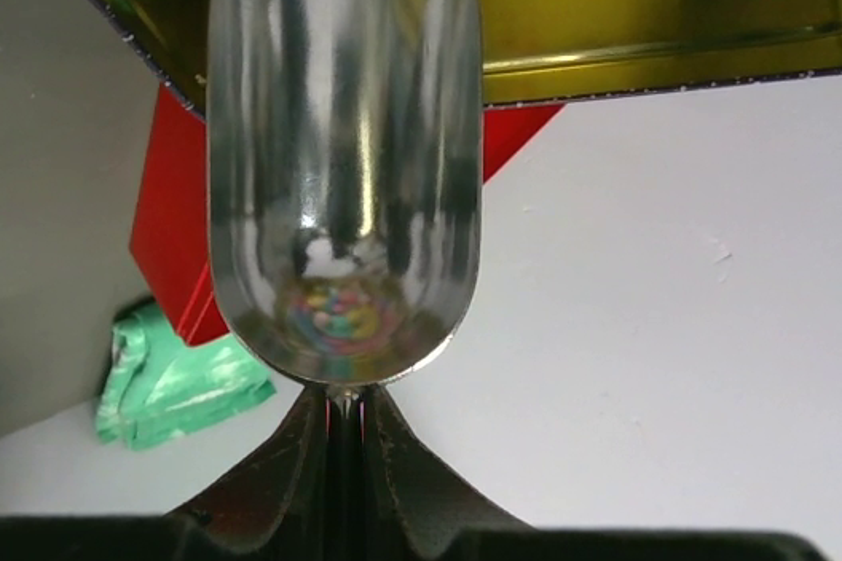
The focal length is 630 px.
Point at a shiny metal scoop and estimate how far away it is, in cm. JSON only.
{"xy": [343, 26], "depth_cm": 10.3}
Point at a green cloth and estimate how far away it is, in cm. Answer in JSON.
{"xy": [169, 391], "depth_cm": 53.9}
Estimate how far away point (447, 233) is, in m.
0.119
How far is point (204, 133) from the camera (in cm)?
20.6
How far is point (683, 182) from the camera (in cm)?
41.4
